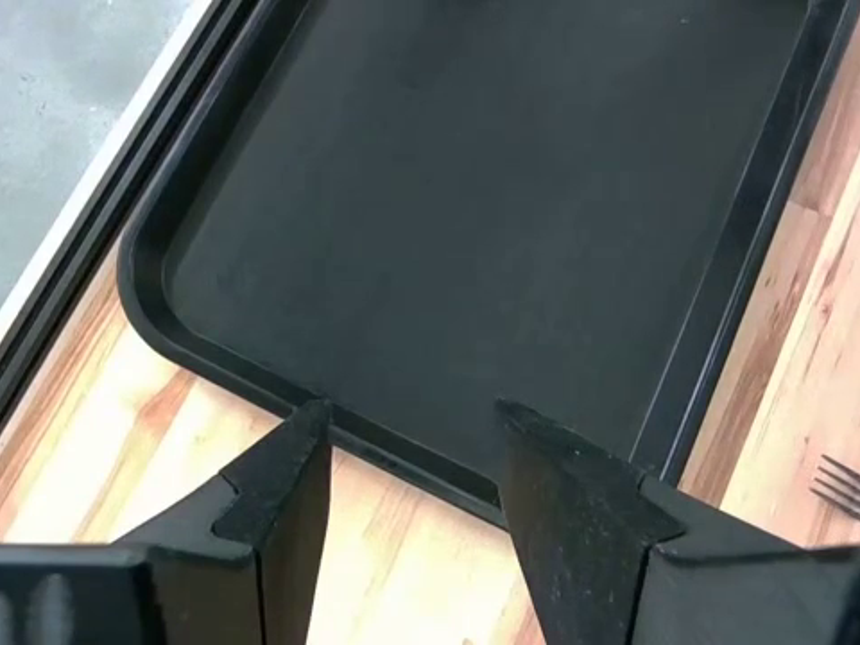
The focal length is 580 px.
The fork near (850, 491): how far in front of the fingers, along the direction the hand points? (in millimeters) 184 millimeters
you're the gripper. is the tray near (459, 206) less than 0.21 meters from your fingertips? nope
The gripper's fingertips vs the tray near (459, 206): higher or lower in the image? lower
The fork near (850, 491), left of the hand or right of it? right
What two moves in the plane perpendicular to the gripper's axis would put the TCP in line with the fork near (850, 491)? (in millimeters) right 269 millimeters and down 147 millimeters
